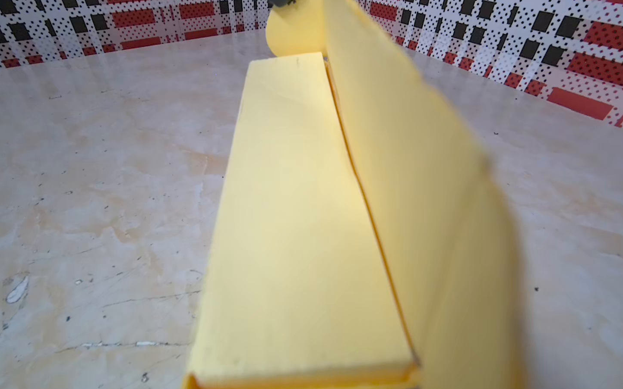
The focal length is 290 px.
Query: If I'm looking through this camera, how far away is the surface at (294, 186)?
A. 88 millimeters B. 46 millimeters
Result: A
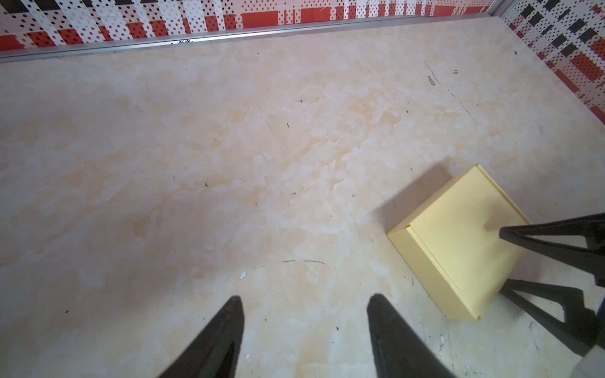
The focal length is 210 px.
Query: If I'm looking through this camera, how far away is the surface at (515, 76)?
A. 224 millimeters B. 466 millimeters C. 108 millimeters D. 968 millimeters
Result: B
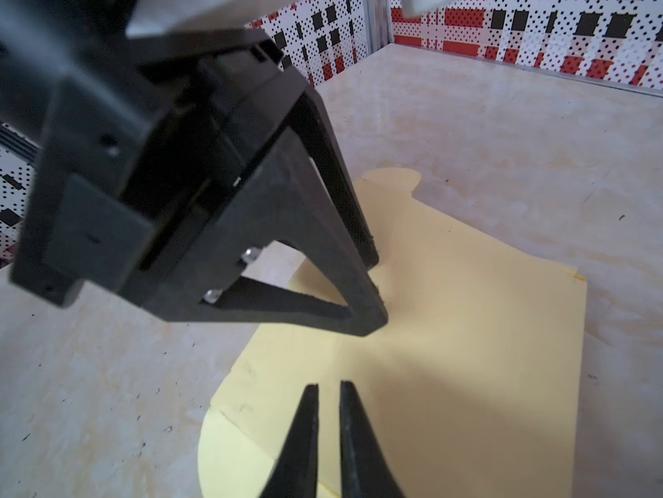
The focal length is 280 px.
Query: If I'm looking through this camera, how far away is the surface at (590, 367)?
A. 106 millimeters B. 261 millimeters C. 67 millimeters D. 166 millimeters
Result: D
